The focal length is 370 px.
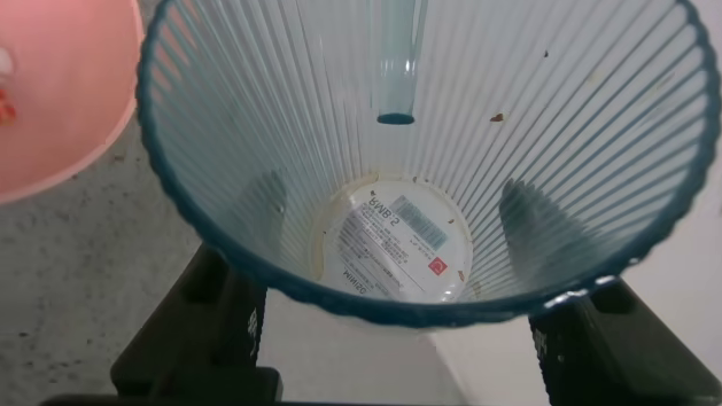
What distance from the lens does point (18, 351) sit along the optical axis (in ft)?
0.539

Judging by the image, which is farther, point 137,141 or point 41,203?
point 137,141

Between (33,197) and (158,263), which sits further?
(158,263)

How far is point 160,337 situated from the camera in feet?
0.225

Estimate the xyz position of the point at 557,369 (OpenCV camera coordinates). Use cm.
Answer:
(4.6, 3.9, 8.6)

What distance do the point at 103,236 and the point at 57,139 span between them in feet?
0.239

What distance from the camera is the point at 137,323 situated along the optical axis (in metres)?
0.213

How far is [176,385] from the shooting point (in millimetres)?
60

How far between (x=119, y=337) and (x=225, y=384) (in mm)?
186

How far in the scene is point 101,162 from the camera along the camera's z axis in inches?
8.13

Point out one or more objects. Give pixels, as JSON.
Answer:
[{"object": "cup", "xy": [420, 134]}]

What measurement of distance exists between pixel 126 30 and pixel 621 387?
0.665 ft

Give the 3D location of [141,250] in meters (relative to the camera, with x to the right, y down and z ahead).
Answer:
(-0.132, 0.029, 0.222)

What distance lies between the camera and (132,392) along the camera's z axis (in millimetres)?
61

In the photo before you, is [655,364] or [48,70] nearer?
[655,364]

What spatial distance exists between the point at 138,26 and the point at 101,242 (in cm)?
11.6

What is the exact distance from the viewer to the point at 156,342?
0.222 feet

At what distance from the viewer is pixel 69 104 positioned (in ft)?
0.523
